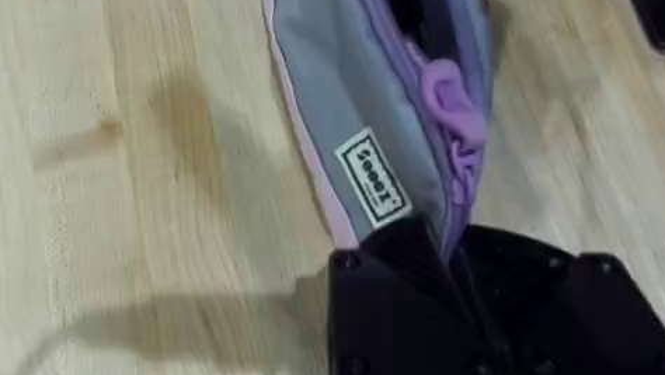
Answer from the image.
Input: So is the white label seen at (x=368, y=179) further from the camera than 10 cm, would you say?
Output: Yep
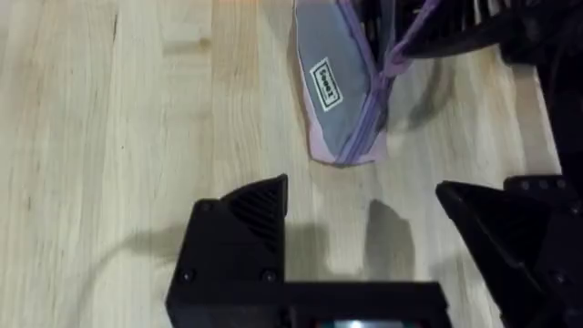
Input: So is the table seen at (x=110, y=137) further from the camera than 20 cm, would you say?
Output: Yep
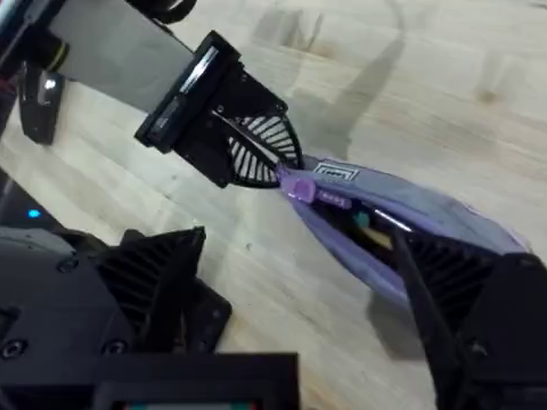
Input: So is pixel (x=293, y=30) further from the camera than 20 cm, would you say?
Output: Yep
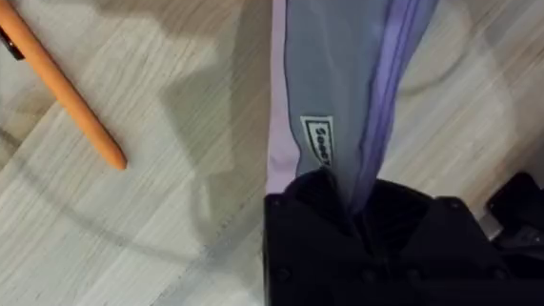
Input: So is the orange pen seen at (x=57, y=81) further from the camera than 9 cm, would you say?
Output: Yep
